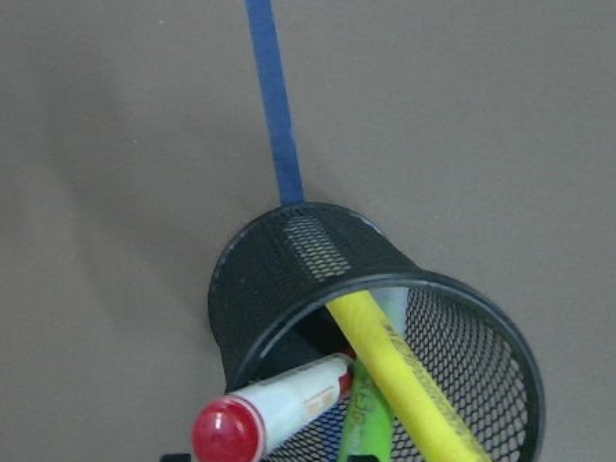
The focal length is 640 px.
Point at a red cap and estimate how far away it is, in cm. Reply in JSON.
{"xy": [229, 426], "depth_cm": 14.1}
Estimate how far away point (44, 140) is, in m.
0.250
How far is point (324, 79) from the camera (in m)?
0.256
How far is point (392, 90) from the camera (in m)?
0.259
